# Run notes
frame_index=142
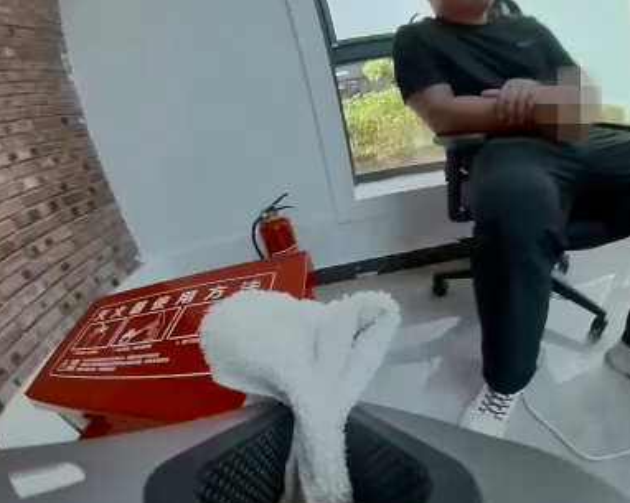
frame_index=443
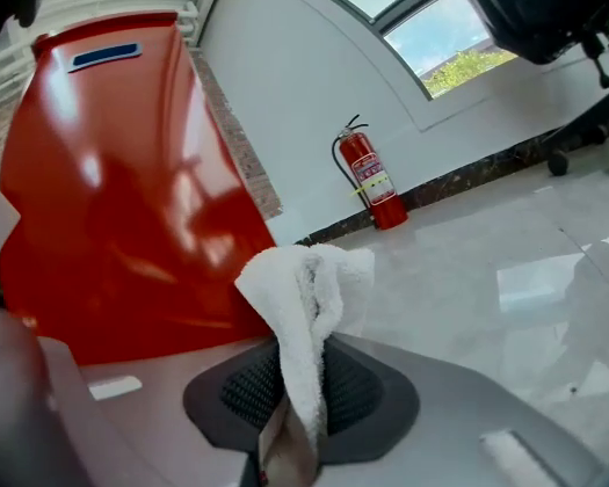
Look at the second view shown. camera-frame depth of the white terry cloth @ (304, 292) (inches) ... 3.8
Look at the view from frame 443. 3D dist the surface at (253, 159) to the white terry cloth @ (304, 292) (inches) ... 58.7
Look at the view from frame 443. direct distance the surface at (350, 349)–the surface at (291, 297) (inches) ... 1.6
